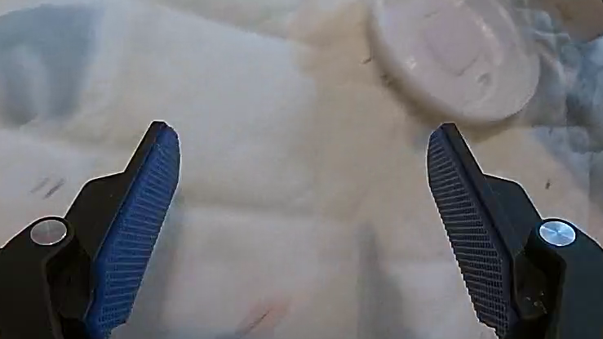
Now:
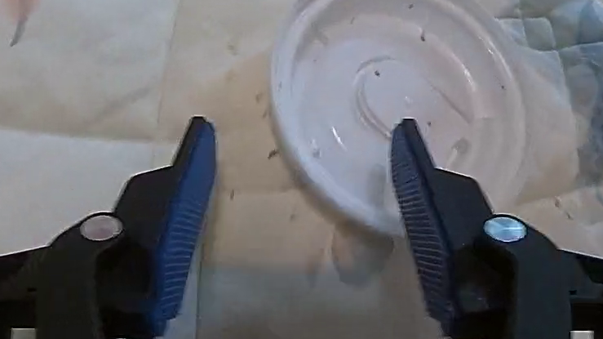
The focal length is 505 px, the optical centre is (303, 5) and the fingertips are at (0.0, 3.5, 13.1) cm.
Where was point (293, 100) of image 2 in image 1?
[385, 27]
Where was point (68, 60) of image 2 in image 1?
out of view
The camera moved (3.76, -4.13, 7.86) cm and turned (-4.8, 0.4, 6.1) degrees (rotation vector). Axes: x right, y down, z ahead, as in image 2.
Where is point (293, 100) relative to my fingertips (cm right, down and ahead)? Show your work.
In image 1: (385, 27)
Lens distortion: small
Corrected for the turn = (385, 27) rotated by (4.8, -0.4, -6.1) degrees = (381, -24)
Shift in y = -24 - 100 = -124 px
Pixels from centre = -24 - 5 = -29 px
Depth = (focal length * move down - pixels from centre * move ahead) / shift = (505 * (-4.13) - (-29) * 7.86) / (-124) = (-2085.65 - (-227.94)) / (-124) = -1857.71 / (-124) = 15.0 cm
Right of the camera = (x - centre x) * depth / focal length = (293 - 303) * 15.0 / 505 = -0.3 cm
Down from the camera = (y - centre y) * depth / focal length = (100 - 5) * 15.0 / 505 = 2.8 cm
From the fingertips = (right, down, depth) - fingertips = (-0.3, 2.8, 15.0) - (0.0, 3.5, 13.1) = (-0.3, -0.7, 1.9) cm
Between the fingers? no
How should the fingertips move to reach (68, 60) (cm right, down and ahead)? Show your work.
In image 1: out of view, so can't triangulate
Depth ≈ 13.4 cm
Right of the camera ≈ -6.8 cm
Down from the camera ≈ 1.6 cm
From the fingertips = (right, down, depth) - fingertips = (-6.8, 1.6, 13.4) - (0.0, 3.5, 13.1) = (-6.8, -1.9, 0.3) cm
Between the fingers? no
